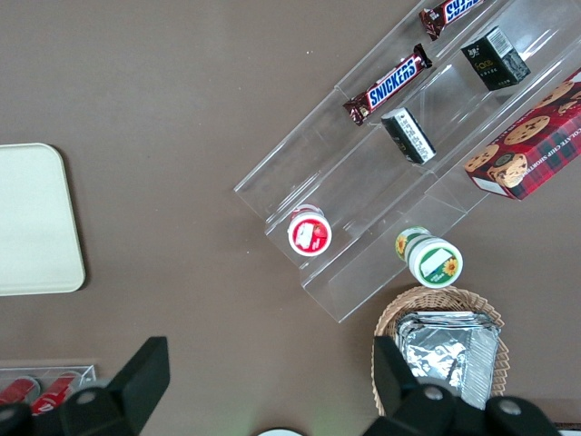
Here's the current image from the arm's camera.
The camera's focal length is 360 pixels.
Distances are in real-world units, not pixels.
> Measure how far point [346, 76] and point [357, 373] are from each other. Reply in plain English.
roughly 52.7 cm
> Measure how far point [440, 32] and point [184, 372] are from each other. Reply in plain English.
roughly 70.6 cm
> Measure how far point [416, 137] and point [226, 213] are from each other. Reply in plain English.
roughly 33.4 cm
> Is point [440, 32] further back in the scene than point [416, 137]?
Yes
